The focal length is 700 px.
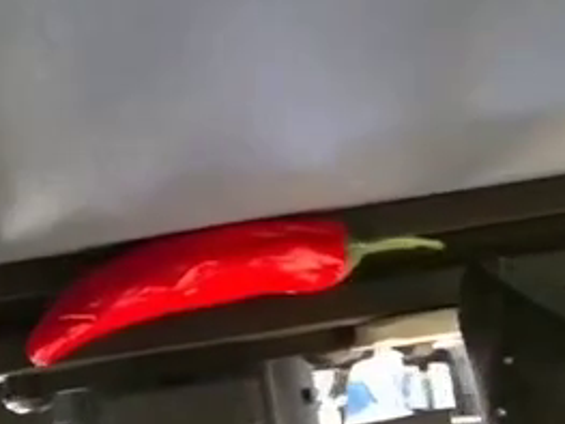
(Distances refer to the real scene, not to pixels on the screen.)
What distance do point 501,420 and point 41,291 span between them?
6.8cm

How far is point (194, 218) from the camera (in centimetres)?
9.8

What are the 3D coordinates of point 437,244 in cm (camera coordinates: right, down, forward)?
(2.3, 0.5, 11.3)

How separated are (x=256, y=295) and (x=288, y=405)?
0.020 metres

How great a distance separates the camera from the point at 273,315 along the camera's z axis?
112 mm

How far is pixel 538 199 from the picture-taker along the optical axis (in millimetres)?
116

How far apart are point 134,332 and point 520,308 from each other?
0.054 m

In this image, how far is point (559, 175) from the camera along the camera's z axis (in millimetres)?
115

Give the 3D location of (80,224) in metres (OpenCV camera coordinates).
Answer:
(-0.027, 0.002, 0.090)

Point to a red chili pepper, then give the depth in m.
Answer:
(194, 285), 0.099 m

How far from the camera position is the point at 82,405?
4.30 inches

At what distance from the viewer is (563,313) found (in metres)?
0.091

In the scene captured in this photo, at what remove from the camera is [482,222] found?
0.379 feet

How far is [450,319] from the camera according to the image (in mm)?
119
